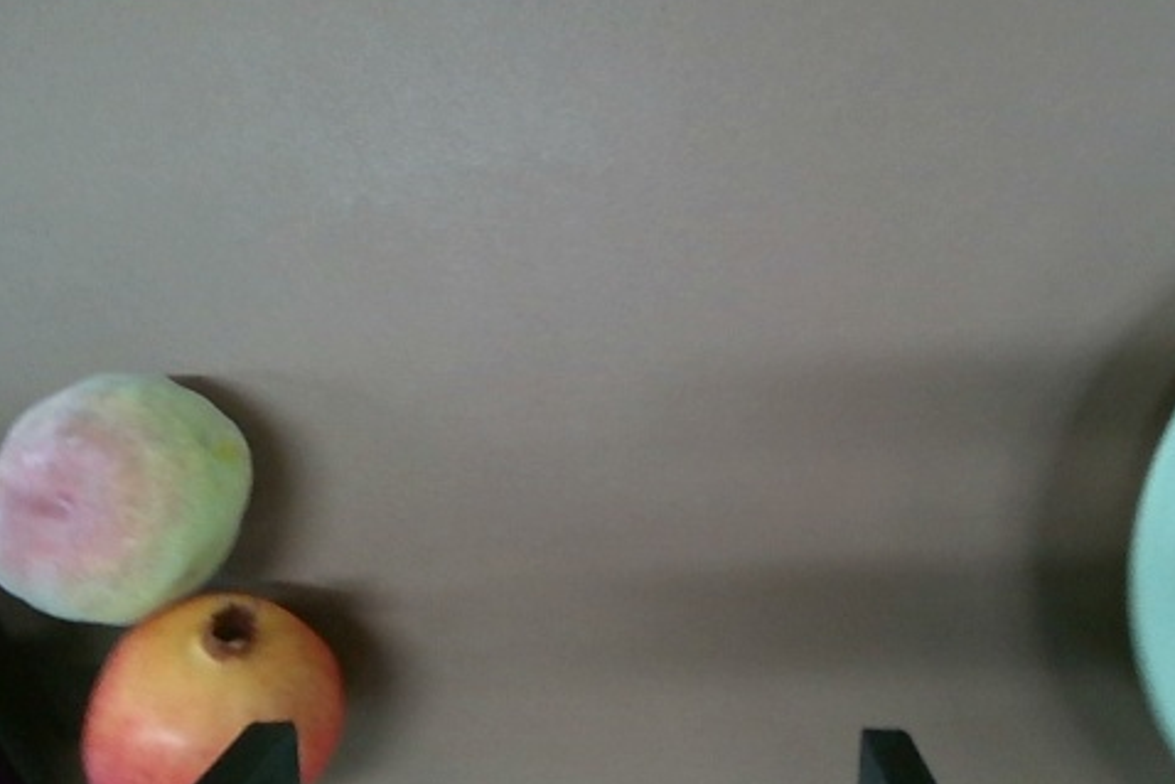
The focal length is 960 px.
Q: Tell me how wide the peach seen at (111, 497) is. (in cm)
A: 7.3 cm
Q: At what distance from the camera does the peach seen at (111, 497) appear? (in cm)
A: 27.9 cm
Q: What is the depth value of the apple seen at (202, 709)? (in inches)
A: 11.0 in
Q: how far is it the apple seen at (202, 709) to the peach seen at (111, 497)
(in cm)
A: 6.8 cm
